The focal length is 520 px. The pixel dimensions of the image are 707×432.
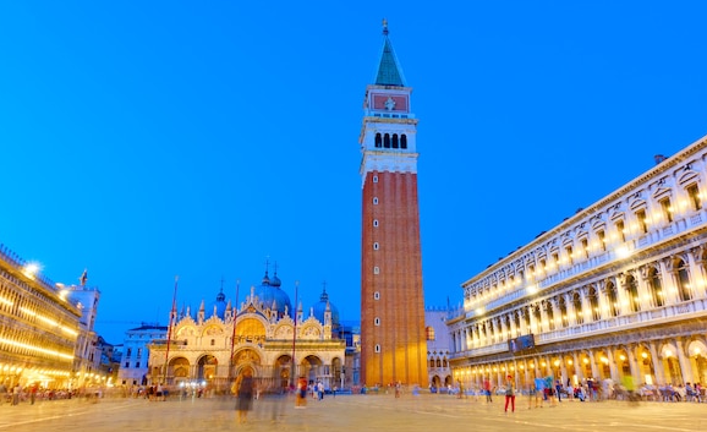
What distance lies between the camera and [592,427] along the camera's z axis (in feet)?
42.2

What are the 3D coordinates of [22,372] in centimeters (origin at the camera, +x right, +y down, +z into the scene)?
(-3250, 1537, 5196)

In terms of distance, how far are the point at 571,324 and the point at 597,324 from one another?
373 centimetres

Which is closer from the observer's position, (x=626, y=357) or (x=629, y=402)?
(x=629, y=402)

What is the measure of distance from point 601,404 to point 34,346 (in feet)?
180

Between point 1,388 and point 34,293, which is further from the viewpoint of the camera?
point 34,293

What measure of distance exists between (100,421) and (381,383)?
156 ft

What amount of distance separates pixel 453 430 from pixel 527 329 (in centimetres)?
3921

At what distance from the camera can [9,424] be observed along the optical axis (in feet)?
53.1

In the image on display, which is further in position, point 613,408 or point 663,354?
point 663,354

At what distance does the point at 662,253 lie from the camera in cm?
3123

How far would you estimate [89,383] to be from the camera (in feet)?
262

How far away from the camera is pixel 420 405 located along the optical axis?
98.2ft

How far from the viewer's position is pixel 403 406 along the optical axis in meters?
28.6

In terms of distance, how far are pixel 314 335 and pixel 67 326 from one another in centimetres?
3346

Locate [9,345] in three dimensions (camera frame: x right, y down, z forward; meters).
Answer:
(-31.02, 11.68, 47.65)

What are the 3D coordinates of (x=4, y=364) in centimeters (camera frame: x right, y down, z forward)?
(-3063, 1298, 4641)

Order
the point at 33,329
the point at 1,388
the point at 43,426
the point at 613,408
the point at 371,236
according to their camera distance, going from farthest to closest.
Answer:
the point at 371,236 > the point at 33,329 > the point at 1,388 > the point at 613,408 > the point at 43,426

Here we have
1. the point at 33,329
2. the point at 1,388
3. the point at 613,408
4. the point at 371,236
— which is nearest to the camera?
the point at 613,408

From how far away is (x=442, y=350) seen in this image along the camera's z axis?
258 ft

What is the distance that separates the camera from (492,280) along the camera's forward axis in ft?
196

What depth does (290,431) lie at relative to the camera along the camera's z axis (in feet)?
42.4

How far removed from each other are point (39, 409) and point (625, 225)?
37.5 metres
